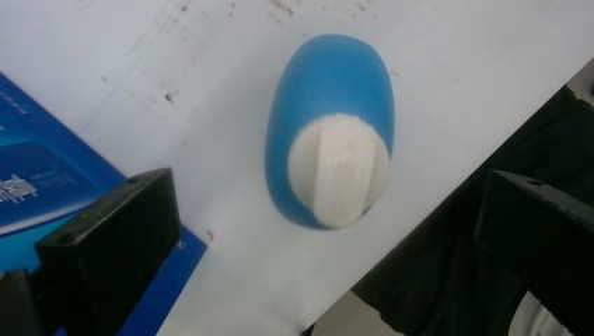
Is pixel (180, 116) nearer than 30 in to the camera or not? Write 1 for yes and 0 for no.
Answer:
1
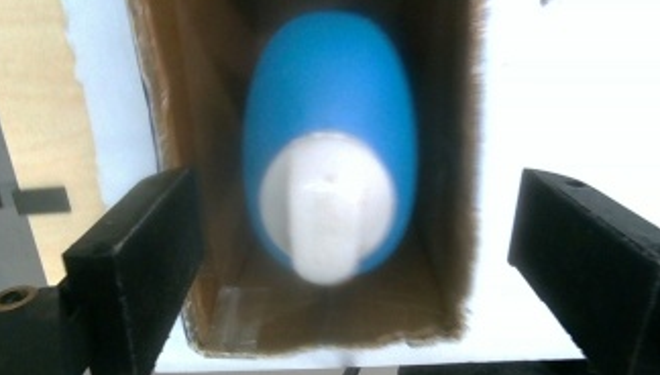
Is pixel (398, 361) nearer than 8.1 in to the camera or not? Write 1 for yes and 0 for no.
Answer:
0
